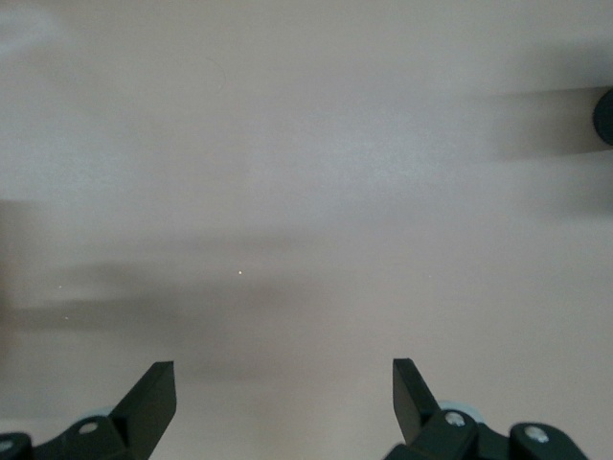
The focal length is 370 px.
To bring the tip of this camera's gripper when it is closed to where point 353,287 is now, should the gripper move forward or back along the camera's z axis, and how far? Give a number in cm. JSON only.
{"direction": "forward", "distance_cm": 43.9}

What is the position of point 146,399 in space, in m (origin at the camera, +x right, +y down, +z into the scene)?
(-0.055, 0.056, 0.123)

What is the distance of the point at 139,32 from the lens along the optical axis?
1.889 ft

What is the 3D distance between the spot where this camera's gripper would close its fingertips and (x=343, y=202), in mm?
444

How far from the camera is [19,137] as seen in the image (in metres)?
0.601

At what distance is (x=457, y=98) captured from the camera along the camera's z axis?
0.567 meters

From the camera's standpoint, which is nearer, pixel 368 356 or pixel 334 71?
pixel 334 71

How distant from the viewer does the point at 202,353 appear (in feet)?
2.051

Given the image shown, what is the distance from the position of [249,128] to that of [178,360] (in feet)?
1.330

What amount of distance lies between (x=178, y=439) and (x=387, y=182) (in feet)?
1.860

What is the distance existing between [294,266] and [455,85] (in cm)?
37.7

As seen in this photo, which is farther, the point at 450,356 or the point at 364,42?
the point at 450,356

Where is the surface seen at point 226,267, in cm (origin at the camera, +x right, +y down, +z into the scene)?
(-13.5, 6.0, 60.9)

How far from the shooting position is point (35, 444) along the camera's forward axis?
608 mm

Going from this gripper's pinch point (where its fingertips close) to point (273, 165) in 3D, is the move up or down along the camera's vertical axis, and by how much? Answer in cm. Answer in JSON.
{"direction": "up", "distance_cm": 16.5}

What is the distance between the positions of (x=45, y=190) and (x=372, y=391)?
638 millimetres

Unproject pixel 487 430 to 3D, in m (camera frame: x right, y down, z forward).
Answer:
(0.053, 0.060, 0.110)

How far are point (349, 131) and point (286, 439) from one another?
0.527m

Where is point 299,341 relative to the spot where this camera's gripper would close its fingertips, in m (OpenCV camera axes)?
(-0.005, 0.123, 0.452)

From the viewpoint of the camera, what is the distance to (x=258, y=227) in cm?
60.0

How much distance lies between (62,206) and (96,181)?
0.073m

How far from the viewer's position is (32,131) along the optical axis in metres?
0.599

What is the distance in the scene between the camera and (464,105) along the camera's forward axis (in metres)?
0.567

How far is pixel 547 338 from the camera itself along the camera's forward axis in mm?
598

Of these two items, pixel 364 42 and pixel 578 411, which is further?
pixel 578 411
